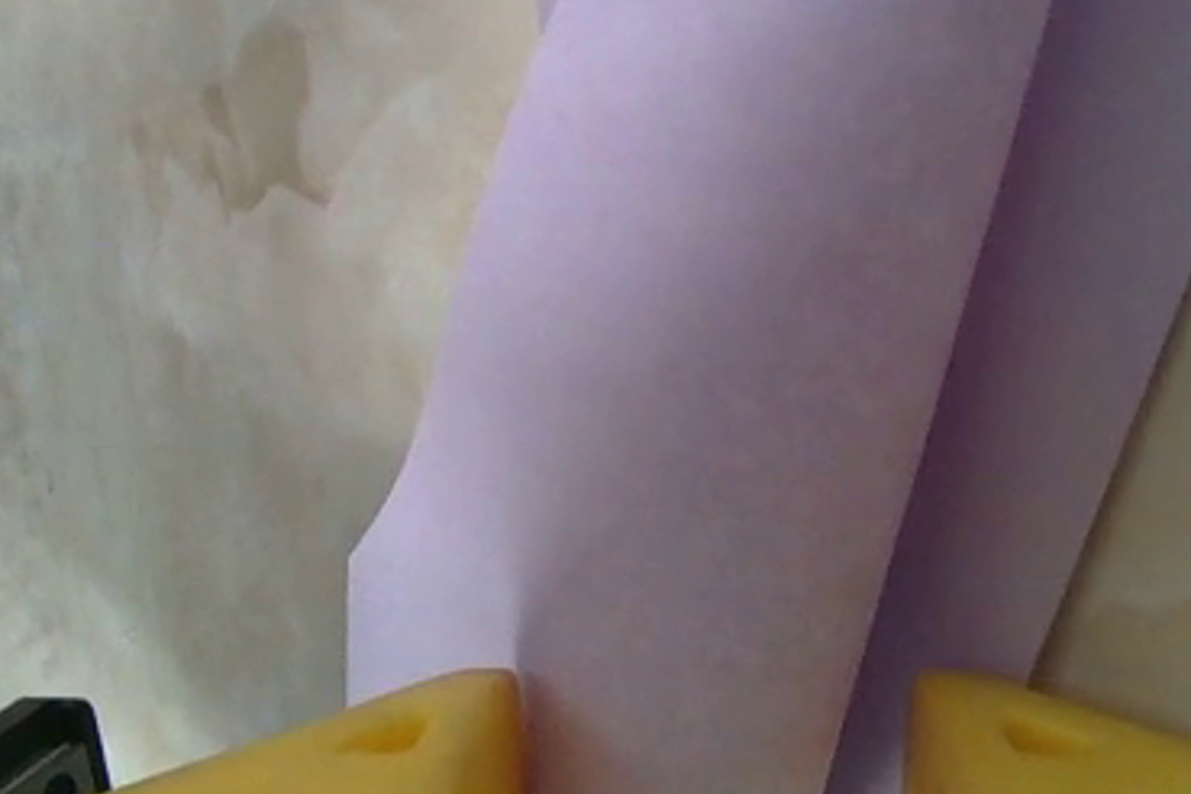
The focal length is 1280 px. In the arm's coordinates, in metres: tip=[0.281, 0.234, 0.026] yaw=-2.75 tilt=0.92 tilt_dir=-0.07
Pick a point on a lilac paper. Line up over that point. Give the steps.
Lilac paper: pixel (640, 514)
Where the gripper would land: (719, 735)
Error right in the picture: about 0.000 m
Error up in the picture: about 0.017 m
Picture right, in the arm's axes = (cos(yaw), sin(yaw)) = (cos(-2.75), sin(-2.75)) = (-0.924, -0.382)
Picture up, in the arm's axes = (-sin(yaw), cos(yaw)) = (0.382, -0.924)
Move = error right * picture right + error up * picture up = 0.000 * (-0.924, -0.382) + 0.017 * (0.382, -0.924) = (0.006, -0.016) m
Goal = tip + move = (0.281, 0.234) + (0.006, -0.016) = (0.287, 0.218) m
Length of the move = sqrt(0.006^2 + (-0.016)^2) = 0.017 m
Lined up before moving (within 0.02 m)? 0.017 < 0.02, so yes
